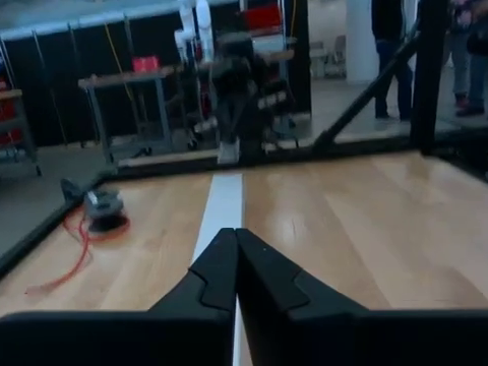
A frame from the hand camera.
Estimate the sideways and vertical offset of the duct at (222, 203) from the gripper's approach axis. 0.3 in right; 5.1 in down
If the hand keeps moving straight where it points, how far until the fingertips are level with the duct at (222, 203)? 13.4 in
